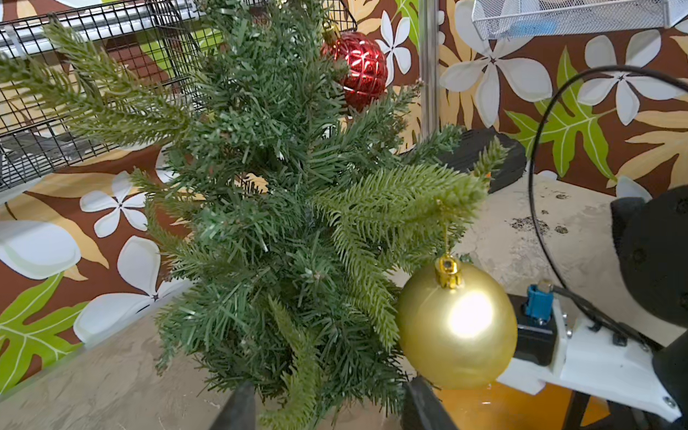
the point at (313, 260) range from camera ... 0.17 m.
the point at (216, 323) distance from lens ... 0.22 m.
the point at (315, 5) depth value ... 0.23 m.
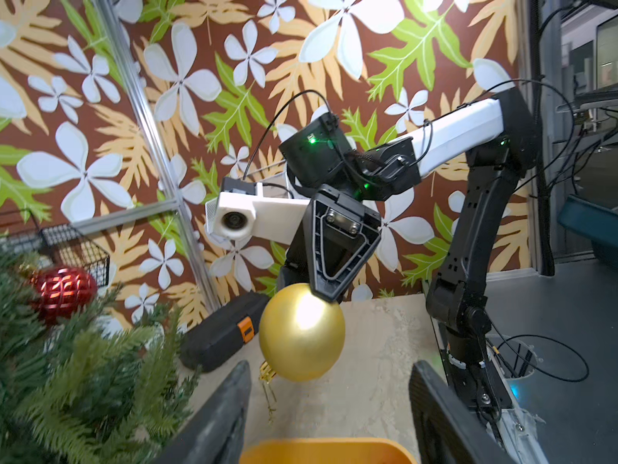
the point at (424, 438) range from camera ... 0.08 m.
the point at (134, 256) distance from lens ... 0.76 m.
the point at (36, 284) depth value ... 0.26 m.
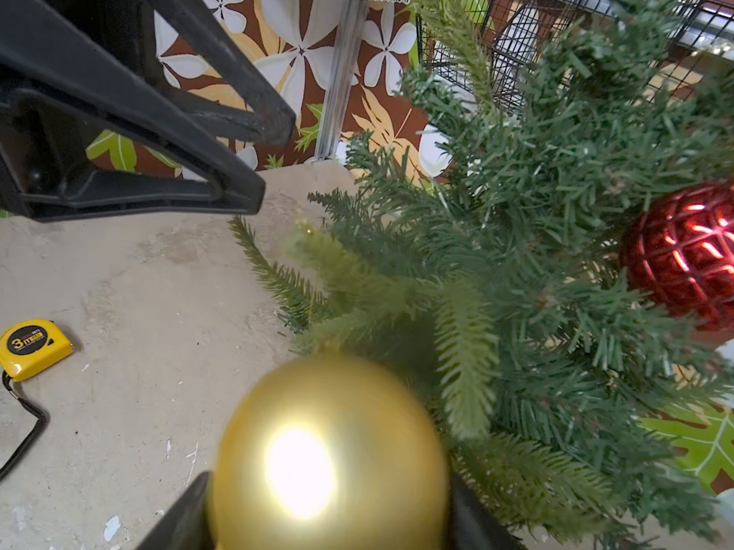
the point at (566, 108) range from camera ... 0.17 m.
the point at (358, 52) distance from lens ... 0.75 m.
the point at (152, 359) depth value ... 0.39 m.
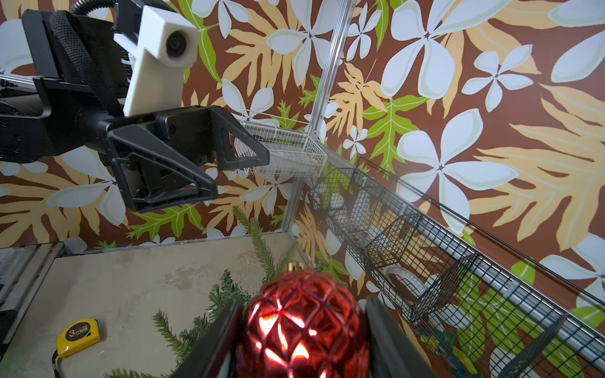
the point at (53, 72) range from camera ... 0.18 m.
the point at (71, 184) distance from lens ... 0.55 m.
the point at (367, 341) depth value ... 0.08 m.
